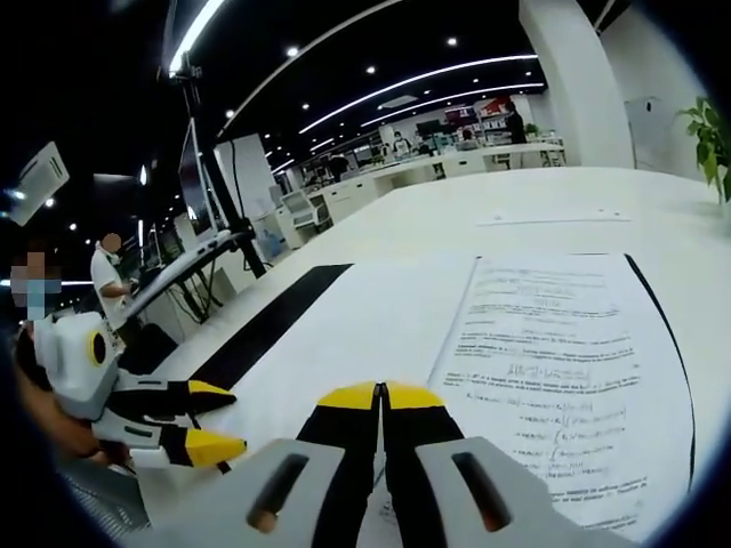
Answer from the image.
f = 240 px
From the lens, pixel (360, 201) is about 253.9 cm away.
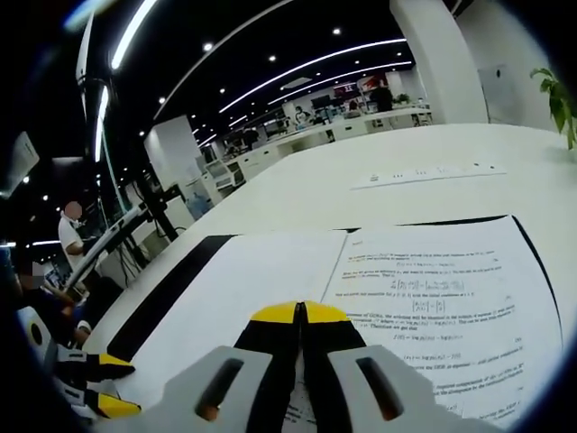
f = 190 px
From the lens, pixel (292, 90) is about 516.4 cm away.
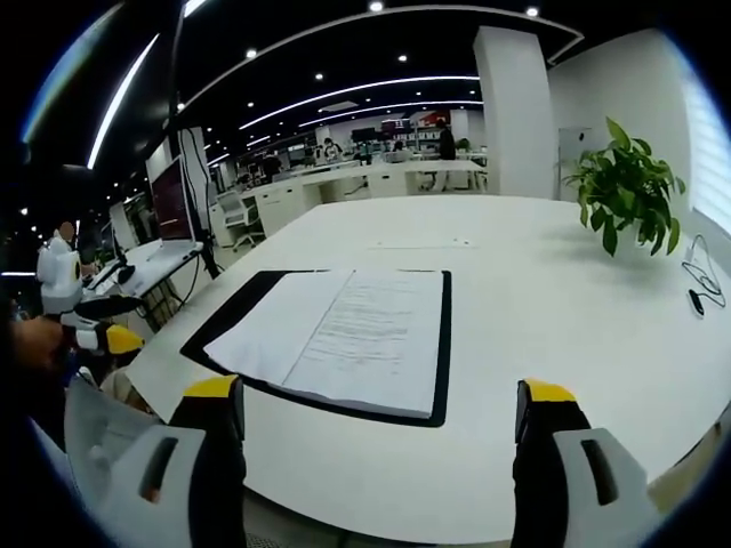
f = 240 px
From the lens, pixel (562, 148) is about 222.6 cm away.
